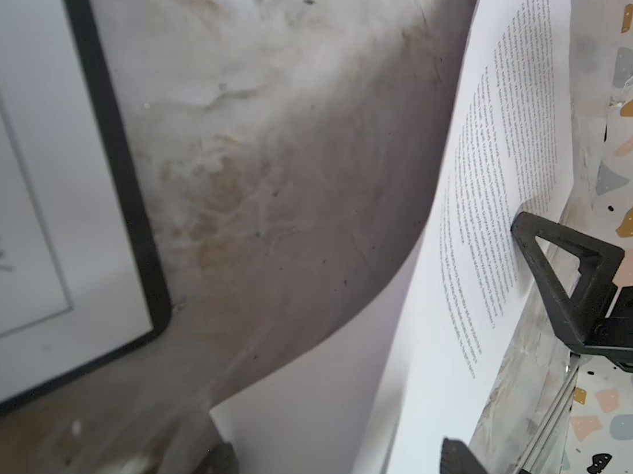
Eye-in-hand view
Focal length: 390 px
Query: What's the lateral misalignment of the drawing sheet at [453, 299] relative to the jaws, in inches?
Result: Laterally, the drawing sheet at [453, 299] lies away from the gripper tips by 2.3 inches to the right.
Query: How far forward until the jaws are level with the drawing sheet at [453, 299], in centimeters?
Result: For the fingertips to be even with the drawing sheet at [453, 299], the arm must advance 9.7 centimeters.
